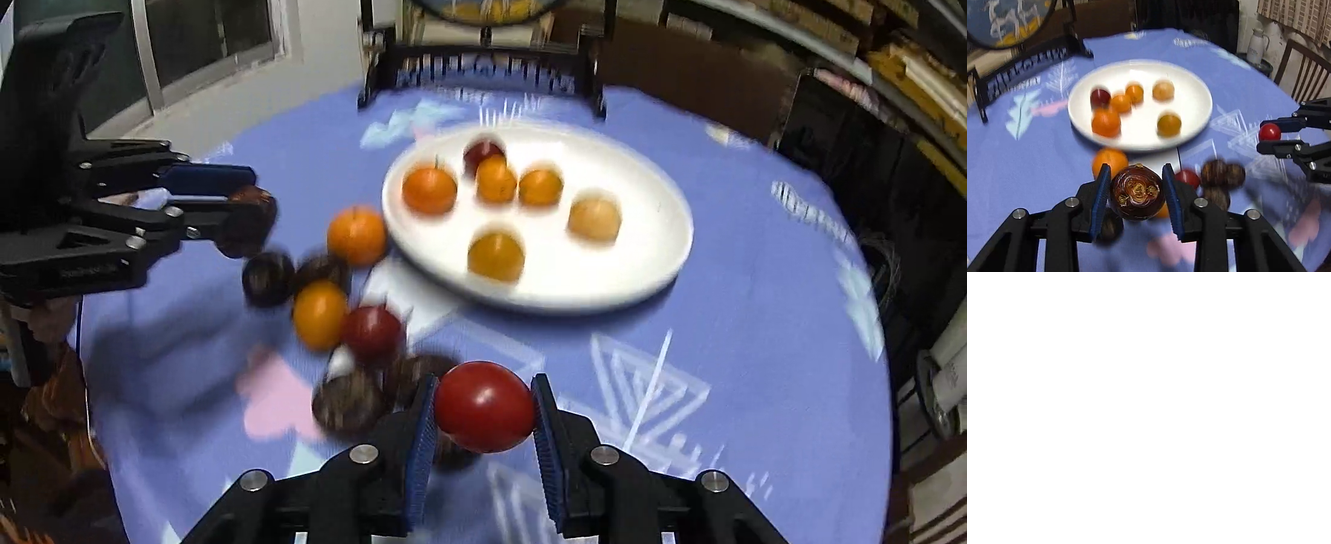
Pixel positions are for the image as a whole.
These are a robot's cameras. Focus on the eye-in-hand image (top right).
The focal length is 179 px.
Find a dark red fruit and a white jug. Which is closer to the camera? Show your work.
Dark red fruit: pixel (1099, 97), depth ≈ 30.1 cm
White jug: pixel (1256, 46), depth ≈ 108.3 cm
Depths: 30.1 < 108.3
Closer: dark red fruit
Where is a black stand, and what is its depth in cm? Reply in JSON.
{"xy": [1006, 4], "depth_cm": 29.5}
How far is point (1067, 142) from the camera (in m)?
0.276
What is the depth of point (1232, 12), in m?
1.154
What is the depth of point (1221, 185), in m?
0.188
